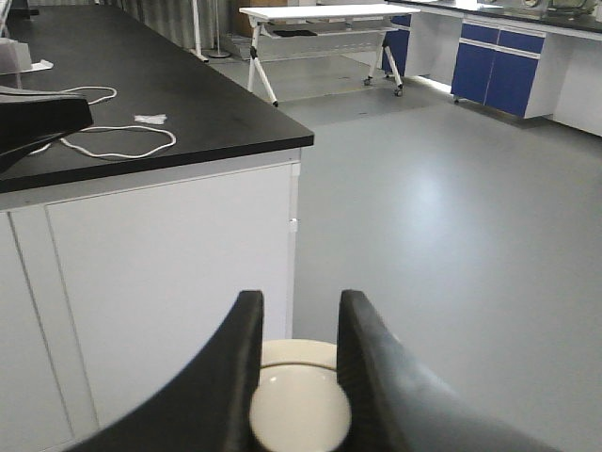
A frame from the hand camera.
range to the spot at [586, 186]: 266 centimetres
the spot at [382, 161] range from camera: 292 centimetres
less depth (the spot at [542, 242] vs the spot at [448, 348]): the spot at [448, 348]
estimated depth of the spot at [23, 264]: 87 centimetres
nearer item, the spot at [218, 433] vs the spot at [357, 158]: the spot at [218, 433]
